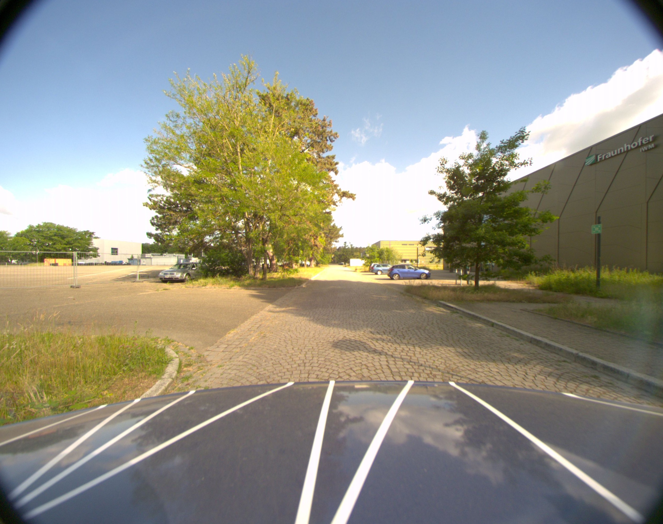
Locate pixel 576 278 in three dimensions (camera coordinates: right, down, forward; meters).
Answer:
(12.69, 0.72, 12.10)

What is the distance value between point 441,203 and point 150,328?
42.8 feet

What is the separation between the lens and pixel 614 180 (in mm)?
15752

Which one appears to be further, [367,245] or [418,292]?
[367,245]

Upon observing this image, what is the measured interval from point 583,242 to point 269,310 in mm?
23582

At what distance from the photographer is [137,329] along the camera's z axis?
19.0 feet

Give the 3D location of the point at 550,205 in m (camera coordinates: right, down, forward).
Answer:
(19.08, -5.18, 20.40)

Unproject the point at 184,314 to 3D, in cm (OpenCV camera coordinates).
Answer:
(-471, 157, 741)

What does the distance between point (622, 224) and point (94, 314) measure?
2811 centimetres

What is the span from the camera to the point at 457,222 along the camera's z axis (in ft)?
32.6

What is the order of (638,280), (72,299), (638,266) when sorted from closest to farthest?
(72,299) → (638,280) → (638,266)

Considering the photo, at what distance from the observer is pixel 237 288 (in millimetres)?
13539

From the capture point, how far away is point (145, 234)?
19.1 metres

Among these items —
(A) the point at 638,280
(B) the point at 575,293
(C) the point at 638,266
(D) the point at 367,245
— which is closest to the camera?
(B) the point at 575,293

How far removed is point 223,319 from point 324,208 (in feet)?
24.0

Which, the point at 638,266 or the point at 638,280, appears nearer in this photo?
the point at 638,280

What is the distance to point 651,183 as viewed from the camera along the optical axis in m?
13.9

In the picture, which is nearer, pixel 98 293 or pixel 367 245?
pixel 98 293

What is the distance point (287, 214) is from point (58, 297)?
1094 centimetres

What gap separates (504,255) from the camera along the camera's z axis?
10.1 m

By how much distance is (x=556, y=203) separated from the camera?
19.9m

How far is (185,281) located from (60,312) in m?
8.75

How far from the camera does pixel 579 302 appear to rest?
31.3 ft
